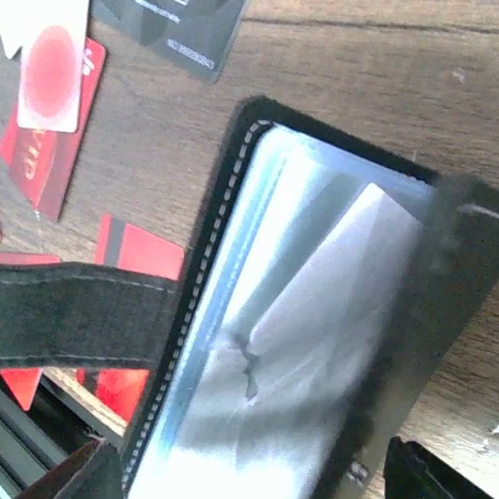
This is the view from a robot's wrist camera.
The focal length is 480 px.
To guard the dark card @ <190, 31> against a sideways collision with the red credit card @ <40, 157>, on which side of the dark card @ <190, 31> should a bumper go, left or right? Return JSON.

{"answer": "left"}

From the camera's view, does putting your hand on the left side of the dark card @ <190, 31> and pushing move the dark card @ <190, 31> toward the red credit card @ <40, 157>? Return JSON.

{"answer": "no"}

